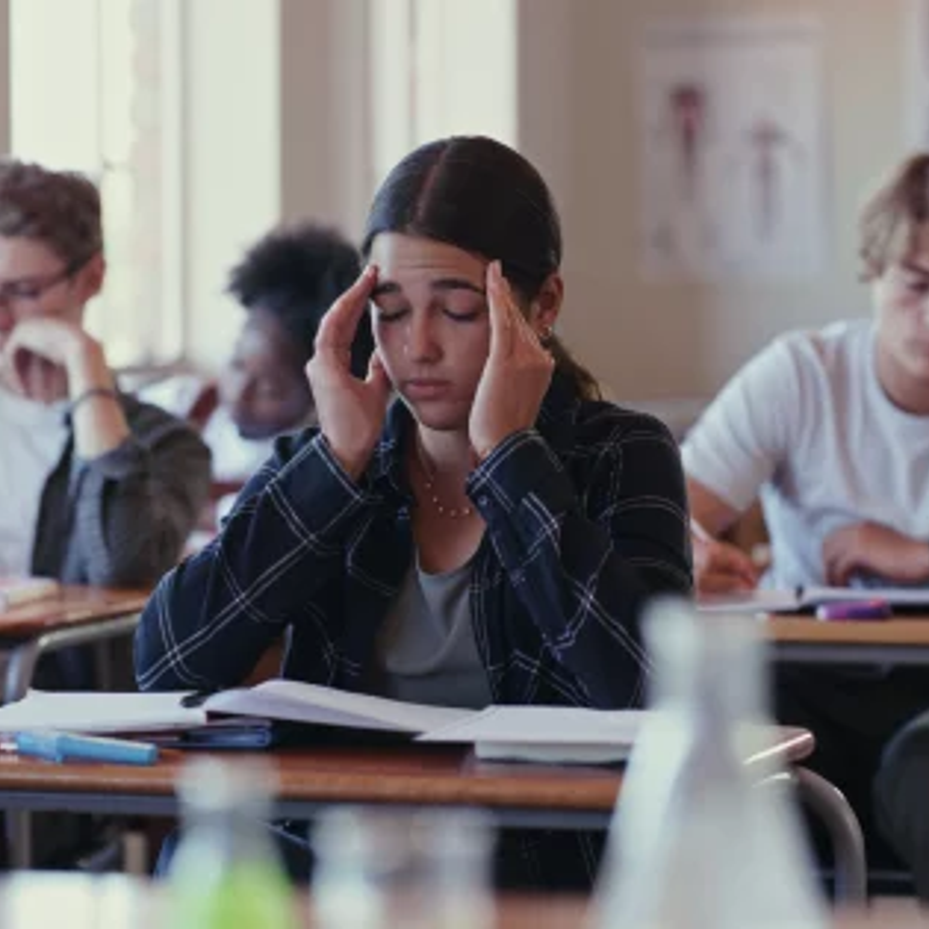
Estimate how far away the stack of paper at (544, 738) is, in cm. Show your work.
Edges: (419, 734), (634, 742)
True size across the line of sight ≈ 18.4 cm
Apparent size = √((634 − 419)² + (742 − 734)²) = 215 px
Focal length ≈ 2760 px
Depth = focal length × true size ÷ apparent size = 2760 × 18.4 ÷ 215 = 236.2 cm
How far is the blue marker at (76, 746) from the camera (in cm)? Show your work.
Edges: (10, 741), (158, 757)
True size across the line of sight ≈ 12.9 cm
Apparent size = √((158 − 10)² + (757 − 741)²) = 149 px
Depth = focal length × true size ÷ apparent size = 2760 × 12.9 ÷ 149 = 239.0 cm
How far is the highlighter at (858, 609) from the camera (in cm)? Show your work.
Edges: (815, 611), (891, 609)
True size across the line of sight ≈ 10.0 cm
Apparent size = √((891 − 815)² + (611 − 609)²) = 76 px
Depth = focal length × true size ÷ apparent size = 2760 × 10.0 ÷ 76 = 363.2 cm
